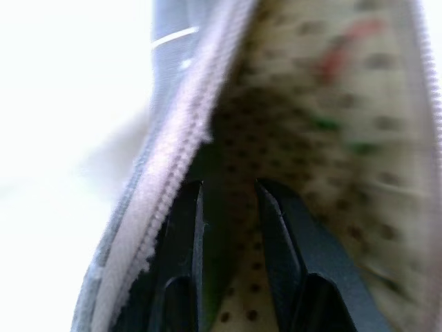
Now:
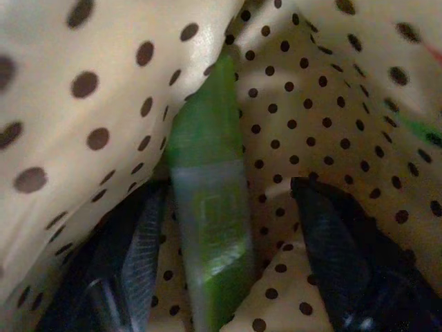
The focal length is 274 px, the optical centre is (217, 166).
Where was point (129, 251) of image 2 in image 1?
on the gripper
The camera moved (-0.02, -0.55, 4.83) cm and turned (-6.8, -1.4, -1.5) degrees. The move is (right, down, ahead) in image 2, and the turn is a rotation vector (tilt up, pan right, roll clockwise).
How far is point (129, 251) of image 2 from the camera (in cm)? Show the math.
In image 1: it moves with the camera, so can't triangulate
Depth by eye ≈ 6.5 cm
